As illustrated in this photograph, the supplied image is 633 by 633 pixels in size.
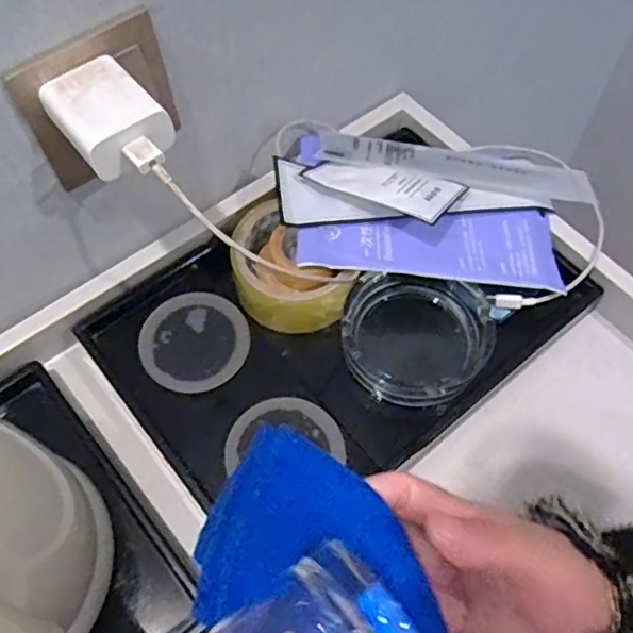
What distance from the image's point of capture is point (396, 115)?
55.4 centimetres

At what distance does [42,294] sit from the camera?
450 millimetres

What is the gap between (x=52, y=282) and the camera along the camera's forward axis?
1.477ft

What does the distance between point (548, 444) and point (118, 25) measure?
1.239 feet

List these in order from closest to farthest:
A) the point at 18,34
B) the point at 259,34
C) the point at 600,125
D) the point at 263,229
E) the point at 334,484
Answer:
the point at 334,484 < the point at 18,34 < the point at 259,34 < the point at 263,229 < the point at 600,125

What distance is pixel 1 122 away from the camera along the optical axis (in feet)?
1.115

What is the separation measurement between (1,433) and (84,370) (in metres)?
0.137

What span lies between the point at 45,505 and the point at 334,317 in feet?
0.732

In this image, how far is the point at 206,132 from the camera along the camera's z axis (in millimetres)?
447

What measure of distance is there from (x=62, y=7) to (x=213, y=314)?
0.707ft

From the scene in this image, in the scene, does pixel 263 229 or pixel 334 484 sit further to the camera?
pixel 263 229

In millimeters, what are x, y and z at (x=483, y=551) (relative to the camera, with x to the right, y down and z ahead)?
(64, 91, 247)

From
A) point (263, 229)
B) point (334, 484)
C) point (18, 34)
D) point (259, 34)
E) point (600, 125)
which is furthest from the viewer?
point (600, 125)

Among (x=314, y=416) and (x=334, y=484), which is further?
(x=314, y=416)

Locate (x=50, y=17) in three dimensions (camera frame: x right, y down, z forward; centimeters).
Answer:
(-13.1, -14.7, 31.8)

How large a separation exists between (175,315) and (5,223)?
0.414 ft

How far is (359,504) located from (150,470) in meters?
0.218

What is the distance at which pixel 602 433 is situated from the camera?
0.456 meters

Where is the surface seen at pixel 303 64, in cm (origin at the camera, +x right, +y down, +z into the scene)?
(-1.0, -18.8, 48.0)

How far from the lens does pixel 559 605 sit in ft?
0.813

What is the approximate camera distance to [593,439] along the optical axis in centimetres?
45.2

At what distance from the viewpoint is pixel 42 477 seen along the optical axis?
0.352 m

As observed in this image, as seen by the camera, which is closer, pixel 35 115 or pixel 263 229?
pixel 35 115
